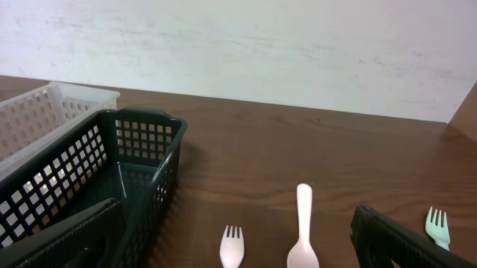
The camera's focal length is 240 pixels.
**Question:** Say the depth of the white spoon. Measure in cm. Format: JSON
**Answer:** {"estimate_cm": 26.3}

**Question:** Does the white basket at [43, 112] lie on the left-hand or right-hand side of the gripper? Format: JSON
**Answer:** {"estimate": "left"}

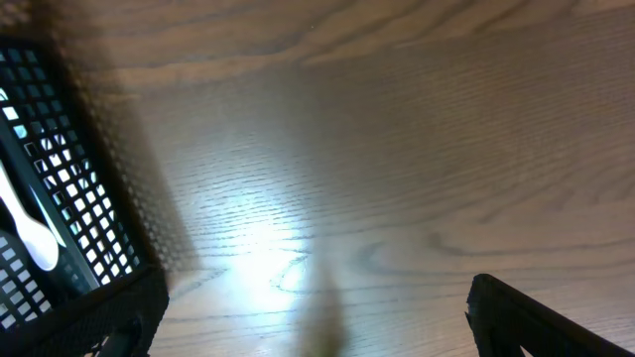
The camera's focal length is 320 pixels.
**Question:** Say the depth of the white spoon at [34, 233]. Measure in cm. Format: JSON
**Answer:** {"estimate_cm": 29.3}

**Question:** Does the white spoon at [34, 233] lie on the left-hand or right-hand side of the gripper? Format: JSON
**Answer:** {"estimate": "left"}

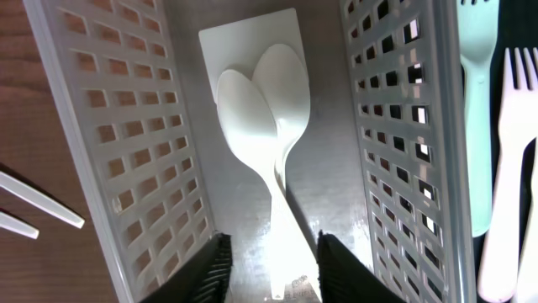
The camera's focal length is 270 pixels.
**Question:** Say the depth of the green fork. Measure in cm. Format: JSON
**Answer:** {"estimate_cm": 14.6}

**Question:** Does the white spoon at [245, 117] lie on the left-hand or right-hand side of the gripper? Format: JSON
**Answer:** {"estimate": "left"}

